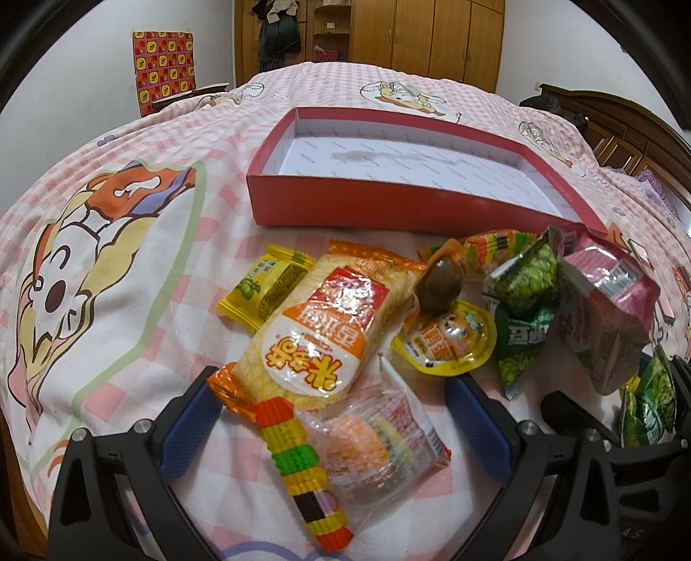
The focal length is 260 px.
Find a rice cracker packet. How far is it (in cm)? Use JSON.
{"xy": [308, 353], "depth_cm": 8.6}
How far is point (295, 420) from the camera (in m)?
0.063
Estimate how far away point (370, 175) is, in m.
0.185
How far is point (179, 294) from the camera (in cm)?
11.5
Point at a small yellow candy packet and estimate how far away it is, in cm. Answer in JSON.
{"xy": [277, 273], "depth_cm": 11.2}
